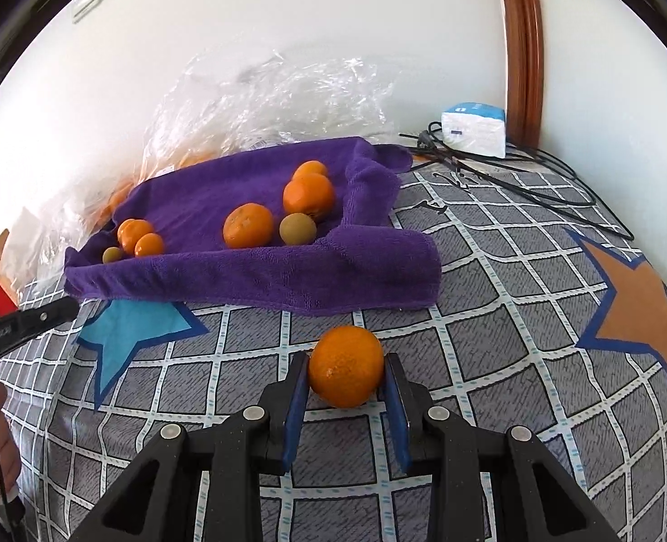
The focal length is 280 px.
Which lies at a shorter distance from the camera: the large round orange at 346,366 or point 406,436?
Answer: point 406,436
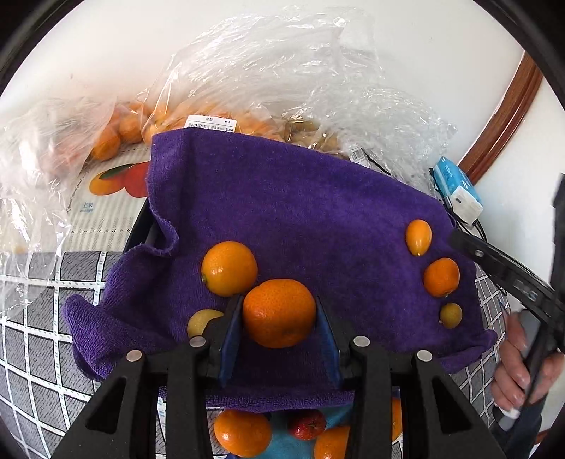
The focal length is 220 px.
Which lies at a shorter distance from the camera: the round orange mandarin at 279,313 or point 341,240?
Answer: the round orange mandarin at 279,313
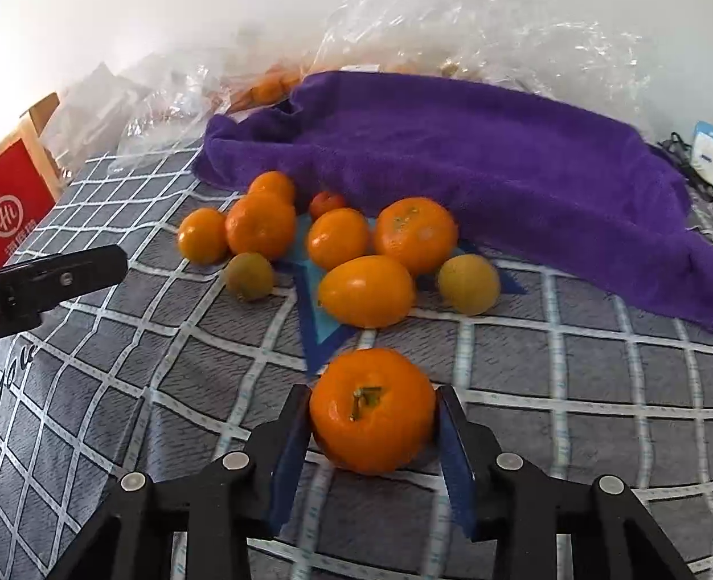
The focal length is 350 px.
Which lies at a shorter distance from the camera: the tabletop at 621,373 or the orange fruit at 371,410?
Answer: the orange fruit
